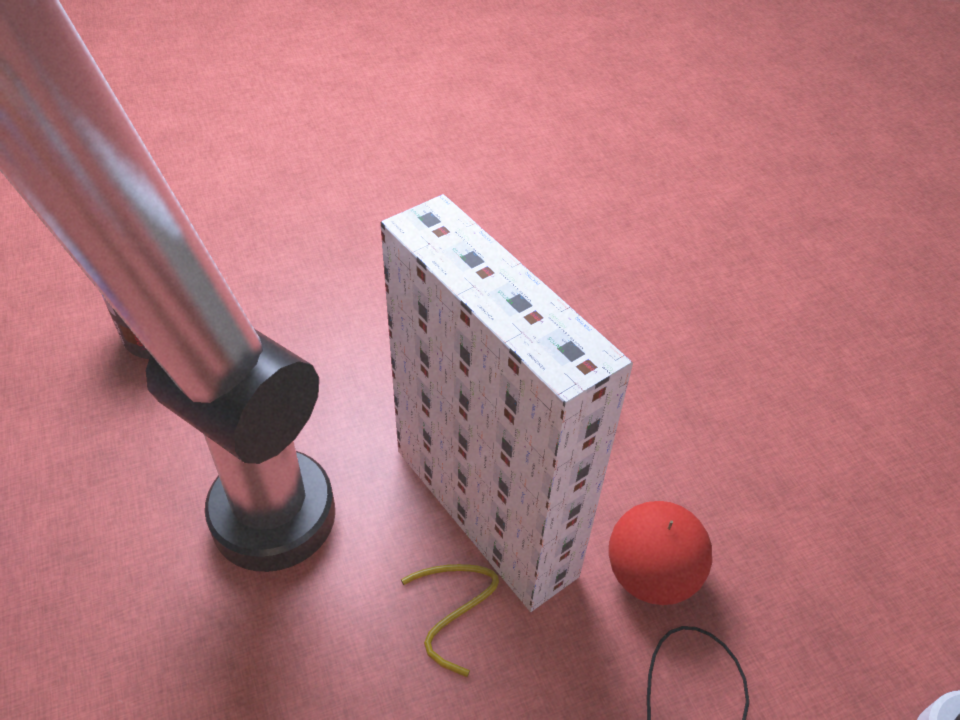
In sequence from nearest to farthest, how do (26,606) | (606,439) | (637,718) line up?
(606,439)
(637,718)
(26,606)

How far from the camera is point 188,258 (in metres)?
0.477

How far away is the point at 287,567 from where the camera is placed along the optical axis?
72.3 cm

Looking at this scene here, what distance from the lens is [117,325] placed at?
84.6 cm

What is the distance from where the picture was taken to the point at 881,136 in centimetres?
118.0

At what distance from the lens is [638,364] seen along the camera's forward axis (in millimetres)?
891

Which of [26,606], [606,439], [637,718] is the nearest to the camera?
[606,439]

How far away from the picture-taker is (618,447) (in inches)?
32.31

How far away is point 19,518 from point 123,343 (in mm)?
202

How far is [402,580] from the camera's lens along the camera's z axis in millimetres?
717

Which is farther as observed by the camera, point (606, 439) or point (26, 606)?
point (26, 606)

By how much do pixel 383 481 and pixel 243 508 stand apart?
14.1cm

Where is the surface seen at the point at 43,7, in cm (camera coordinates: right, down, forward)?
(-17.8, -14.4, 34.7)

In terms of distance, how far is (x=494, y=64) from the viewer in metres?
1.277

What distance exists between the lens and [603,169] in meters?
1.112

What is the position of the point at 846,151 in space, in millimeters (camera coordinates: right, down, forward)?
(497, -283, 1154)

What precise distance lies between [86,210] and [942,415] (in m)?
0.804

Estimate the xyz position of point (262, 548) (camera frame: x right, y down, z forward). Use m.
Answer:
(-0.179, 0.155, 0.701)

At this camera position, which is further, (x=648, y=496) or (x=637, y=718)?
(x=648, y=496)

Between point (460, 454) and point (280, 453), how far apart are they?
0.140m

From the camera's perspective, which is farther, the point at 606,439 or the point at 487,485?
the point at 487,485

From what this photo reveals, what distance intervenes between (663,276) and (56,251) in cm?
70.0

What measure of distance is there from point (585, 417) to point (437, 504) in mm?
285
